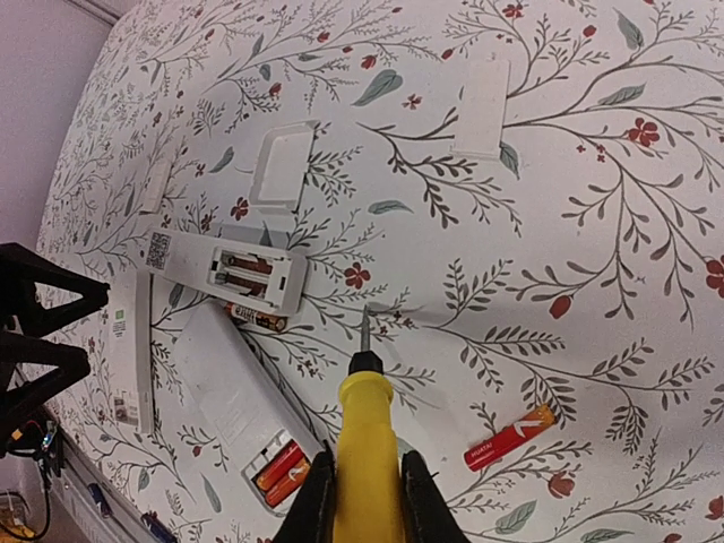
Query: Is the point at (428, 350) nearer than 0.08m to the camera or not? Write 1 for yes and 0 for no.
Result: 0
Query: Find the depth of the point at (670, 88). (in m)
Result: 0.135m
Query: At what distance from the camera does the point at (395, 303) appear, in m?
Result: 0.188m
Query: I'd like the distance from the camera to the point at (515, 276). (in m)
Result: 0.163m
